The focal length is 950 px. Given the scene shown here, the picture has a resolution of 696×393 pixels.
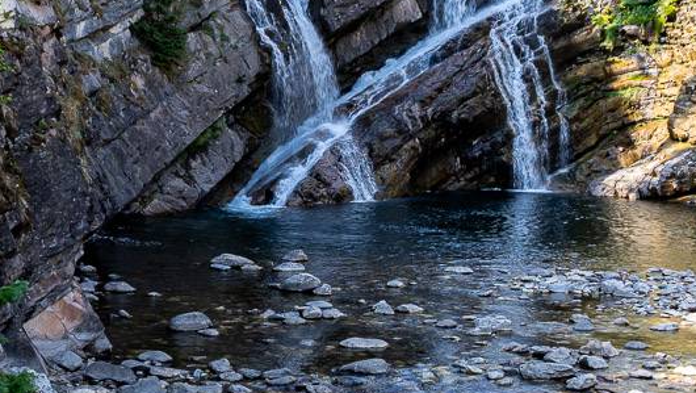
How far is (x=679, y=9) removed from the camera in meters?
35.1

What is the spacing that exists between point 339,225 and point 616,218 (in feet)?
24.6

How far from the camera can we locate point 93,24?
25.1 meters

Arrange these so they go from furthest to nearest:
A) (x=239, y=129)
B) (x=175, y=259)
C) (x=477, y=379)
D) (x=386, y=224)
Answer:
(x=239, y=129)
(x=386, y=224)
(x=175, y=259)
(x=477, y=379)

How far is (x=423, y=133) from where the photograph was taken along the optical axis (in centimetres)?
3178

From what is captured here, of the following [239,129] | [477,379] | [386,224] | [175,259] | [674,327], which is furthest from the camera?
[239,129]

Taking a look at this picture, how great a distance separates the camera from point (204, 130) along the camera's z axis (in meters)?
28.2

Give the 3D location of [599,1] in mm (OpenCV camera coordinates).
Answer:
(9350, -7301, 35578)

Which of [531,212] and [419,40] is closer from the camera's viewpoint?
[531,212]

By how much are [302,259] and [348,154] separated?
34.3ft

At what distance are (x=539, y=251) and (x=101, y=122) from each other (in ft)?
37.6

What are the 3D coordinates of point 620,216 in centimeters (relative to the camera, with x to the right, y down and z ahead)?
(744, 47, 2683)

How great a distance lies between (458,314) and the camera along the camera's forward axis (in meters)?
16.3

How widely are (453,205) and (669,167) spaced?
7.06m

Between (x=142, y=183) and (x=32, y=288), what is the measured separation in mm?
12563

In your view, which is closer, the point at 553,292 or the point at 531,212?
the point at 553,292

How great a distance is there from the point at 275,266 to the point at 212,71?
34.4 feet

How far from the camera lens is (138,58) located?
26613mm

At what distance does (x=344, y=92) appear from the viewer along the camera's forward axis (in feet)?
112

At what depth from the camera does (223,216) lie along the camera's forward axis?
27.3 m

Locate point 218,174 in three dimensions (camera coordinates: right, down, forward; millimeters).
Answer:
(-4049, -717, 29359)

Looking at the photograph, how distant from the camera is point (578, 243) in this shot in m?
22.7

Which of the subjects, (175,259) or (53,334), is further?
(175,259)
